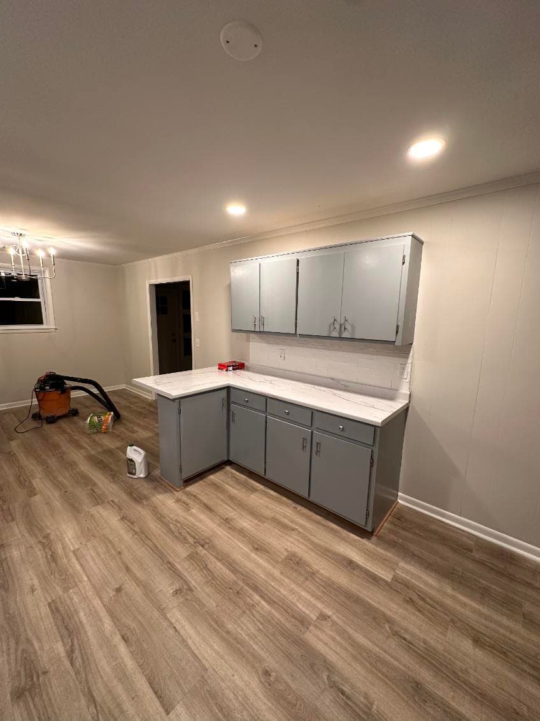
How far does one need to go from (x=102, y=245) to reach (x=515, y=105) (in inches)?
171

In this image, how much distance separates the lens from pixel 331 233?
2666 millimetres

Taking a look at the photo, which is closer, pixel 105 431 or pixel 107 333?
pixel 105 431

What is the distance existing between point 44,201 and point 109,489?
2606mm

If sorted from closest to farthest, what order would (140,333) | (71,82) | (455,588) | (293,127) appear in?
(71,82), (293,127), (455,588), (140,333)

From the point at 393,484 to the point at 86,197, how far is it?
349 centimetres

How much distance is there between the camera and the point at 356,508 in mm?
2080

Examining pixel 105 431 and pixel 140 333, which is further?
pixel 140 333

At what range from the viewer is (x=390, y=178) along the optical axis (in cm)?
184

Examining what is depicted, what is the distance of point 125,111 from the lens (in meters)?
1.29

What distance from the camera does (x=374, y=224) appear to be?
2406 millimetres

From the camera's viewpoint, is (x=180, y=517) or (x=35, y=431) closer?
(x=180, y=517)

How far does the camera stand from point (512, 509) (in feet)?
6.57

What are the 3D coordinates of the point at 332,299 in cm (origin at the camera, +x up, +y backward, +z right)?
(51, -237, 53)

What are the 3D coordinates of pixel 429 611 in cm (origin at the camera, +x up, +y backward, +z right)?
(-142, -158, 91)

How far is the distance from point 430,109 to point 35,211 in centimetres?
326

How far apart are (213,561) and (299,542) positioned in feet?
2.03

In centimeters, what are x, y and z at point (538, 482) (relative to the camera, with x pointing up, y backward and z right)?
(-84, -190, 183)

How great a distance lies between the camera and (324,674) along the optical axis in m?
1.28

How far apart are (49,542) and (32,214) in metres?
2.92

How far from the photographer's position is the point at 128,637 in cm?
140

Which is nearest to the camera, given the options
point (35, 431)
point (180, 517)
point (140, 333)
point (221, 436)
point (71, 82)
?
point (71, 82)

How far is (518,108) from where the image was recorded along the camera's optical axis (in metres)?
1.20
